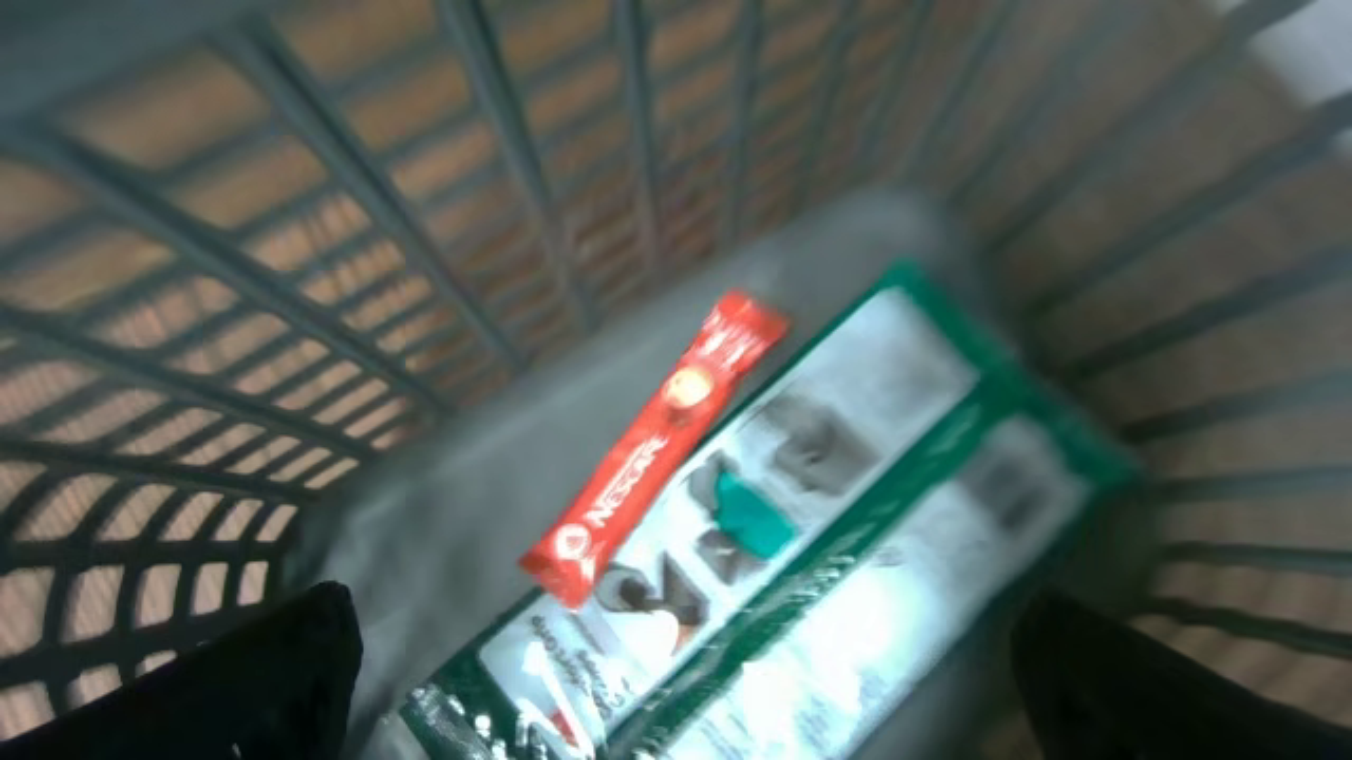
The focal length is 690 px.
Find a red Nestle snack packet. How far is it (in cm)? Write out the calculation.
Position in the image: (565, 560)
Opposite edges: (545, 589), (762, 306)
Span in pixels = sqrt((762 - 545)^2 + (589 - 306)^2) = 357 px
Real span: about 16.1 cm
Depth = focal length * real span / span in pixels = 690 * 16.1 / 357 = 31.1 cm
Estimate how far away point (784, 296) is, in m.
0.331
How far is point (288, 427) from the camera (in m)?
0.221
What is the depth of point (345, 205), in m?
0.154
